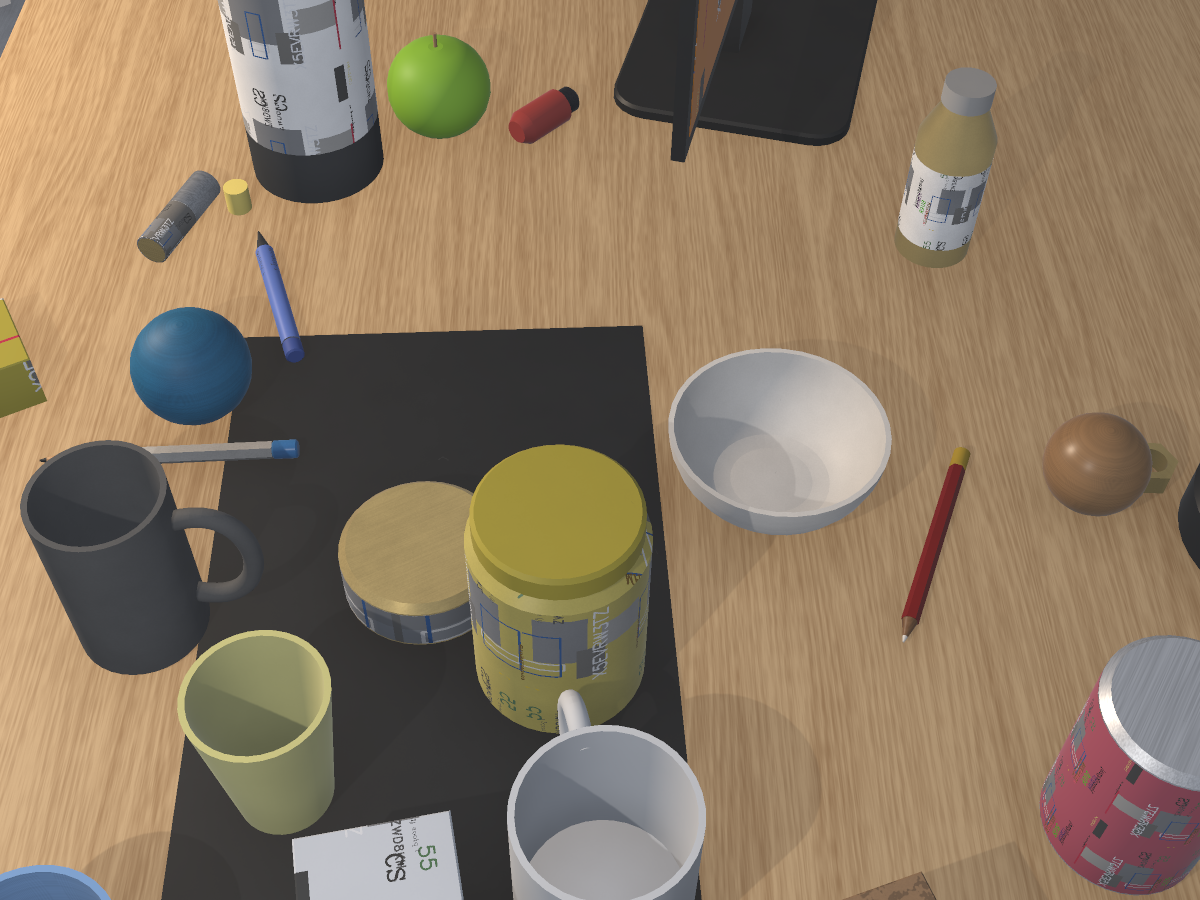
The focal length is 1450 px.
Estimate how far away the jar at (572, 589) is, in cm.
64.9
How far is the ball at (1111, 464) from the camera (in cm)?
73.8
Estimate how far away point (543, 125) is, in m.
0.997
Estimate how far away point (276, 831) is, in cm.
67.1
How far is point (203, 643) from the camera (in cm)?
74.2
